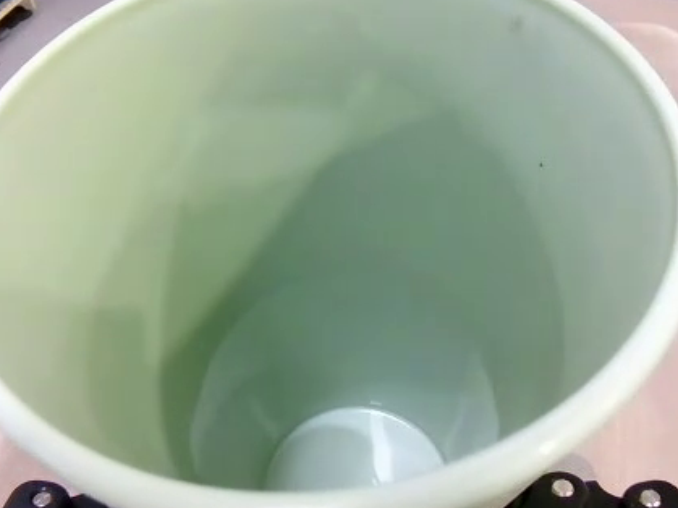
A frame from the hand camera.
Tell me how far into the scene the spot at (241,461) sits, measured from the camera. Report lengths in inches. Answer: 6.3
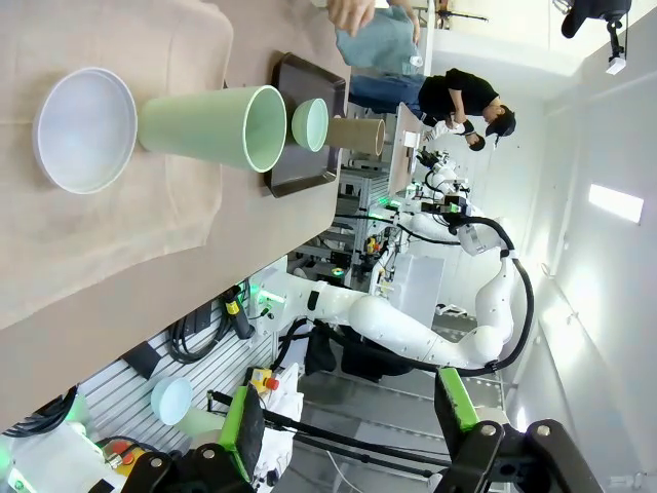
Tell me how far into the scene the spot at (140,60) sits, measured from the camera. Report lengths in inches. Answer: 14.3
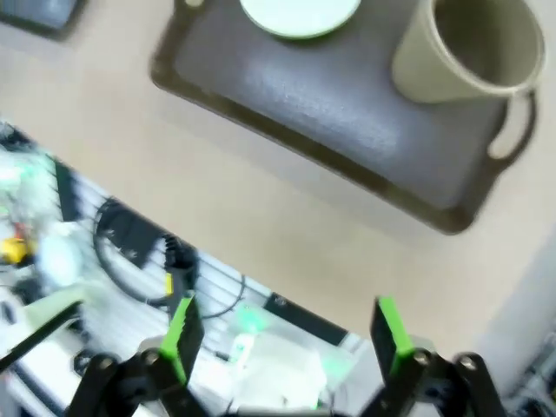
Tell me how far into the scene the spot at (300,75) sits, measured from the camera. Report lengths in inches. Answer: 11.9
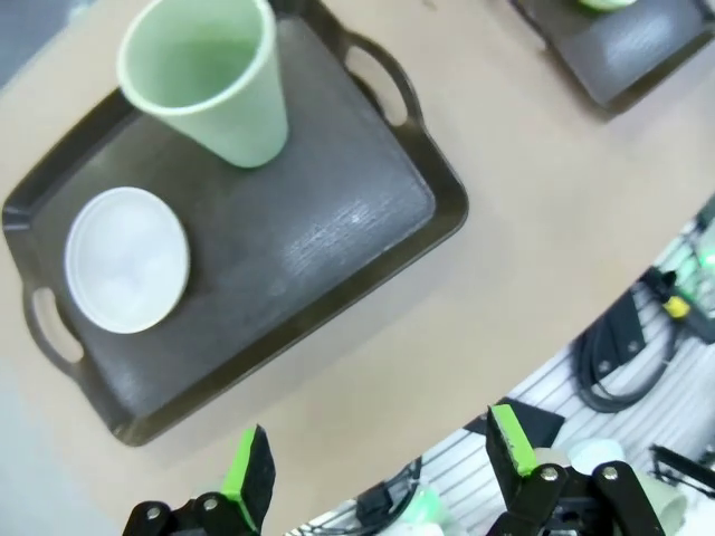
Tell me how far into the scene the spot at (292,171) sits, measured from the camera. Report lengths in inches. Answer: 13.0
